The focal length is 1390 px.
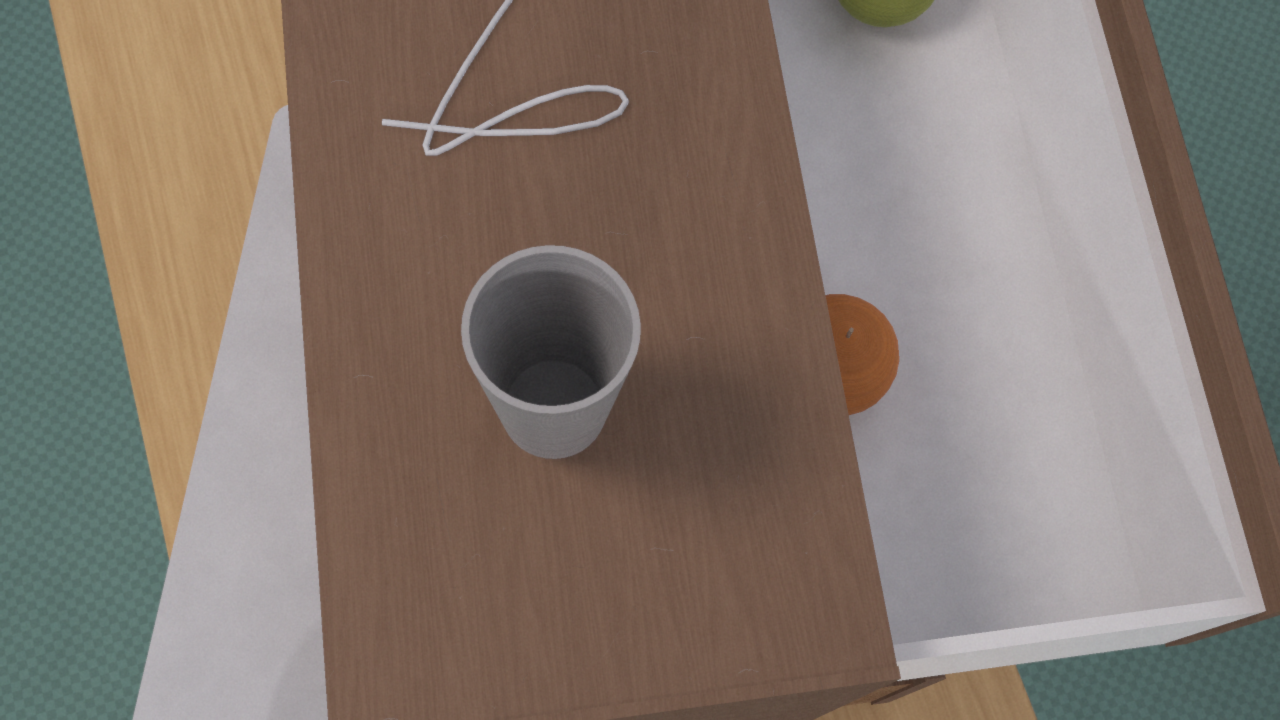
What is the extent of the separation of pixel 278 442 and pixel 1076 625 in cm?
55.8

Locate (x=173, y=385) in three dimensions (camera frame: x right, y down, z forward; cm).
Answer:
(-33.0, 1.8, 98.1)

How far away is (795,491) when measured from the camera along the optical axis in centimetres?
64.4

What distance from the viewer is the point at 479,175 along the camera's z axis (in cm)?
68.9

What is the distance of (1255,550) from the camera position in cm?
67.8

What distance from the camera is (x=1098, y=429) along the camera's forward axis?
2.709ft

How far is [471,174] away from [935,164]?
1.091 ft

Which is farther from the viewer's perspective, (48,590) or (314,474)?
(48,590)

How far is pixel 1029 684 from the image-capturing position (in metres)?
1.850

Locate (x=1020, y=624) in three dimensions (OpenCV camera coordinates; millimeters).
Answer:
(216, 150, 787)

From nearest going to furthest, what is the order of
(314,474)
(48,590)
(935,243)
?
(314,474) < (935,243) < (48,590)

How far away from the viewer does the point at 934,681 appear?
0.793m

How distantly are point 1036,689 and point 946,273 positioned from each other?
1160mm

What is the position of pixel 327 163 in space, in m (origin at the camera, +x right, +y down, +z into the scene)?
(-0.155, -0.097, 0.687)

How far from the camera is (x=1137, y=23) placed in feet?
2.446

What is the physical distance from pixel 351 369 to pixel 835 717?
451 mm

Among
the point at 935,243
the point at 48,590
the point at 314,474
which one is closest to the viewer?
the point at 314,474

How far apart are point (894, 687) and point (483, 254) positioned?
36.7 centimetres

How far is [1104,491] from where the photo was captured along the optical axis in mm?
815

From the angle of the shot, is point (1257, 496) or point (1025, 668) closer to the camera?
point (1257, 496)

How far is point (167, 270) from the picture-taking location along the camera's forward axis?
100.9 cm

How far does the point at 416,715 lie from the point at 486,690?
0.104 ft

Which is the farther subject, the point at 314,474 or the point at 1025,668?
the point at 1025,668
